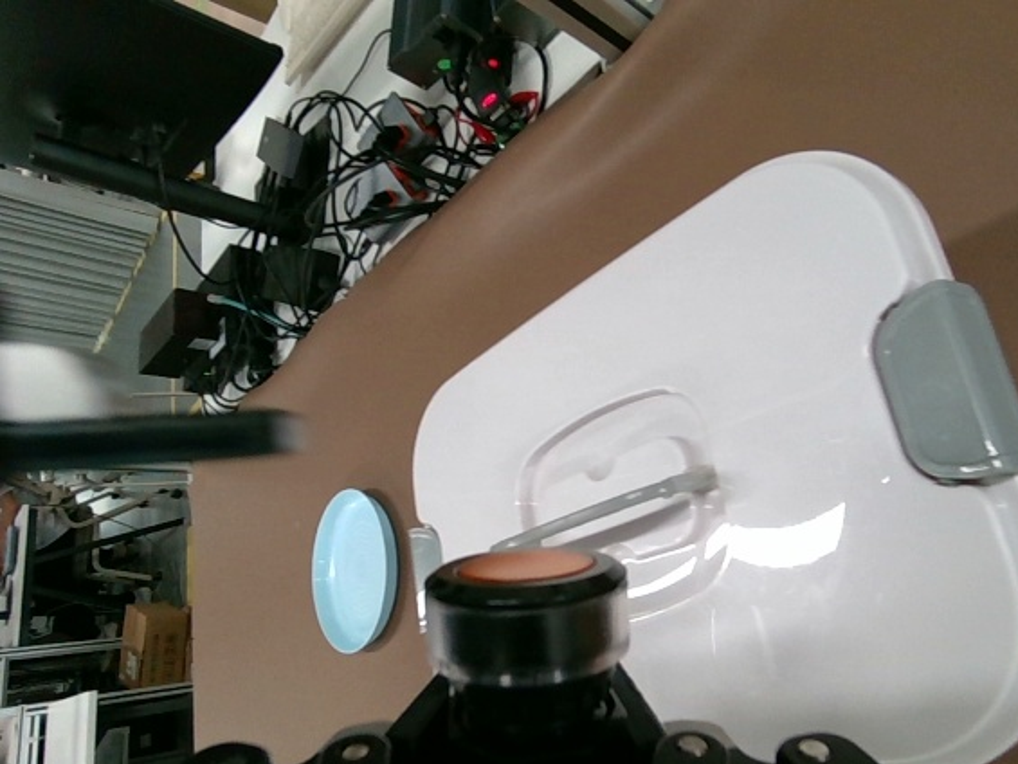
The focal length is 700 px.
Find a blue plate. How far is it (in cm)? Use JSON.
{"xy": [354, 550], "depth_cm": 82.5}
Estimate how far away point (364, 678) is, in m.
0.791
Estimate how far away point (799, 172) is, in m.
0.269
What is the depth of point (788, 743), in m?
0.104
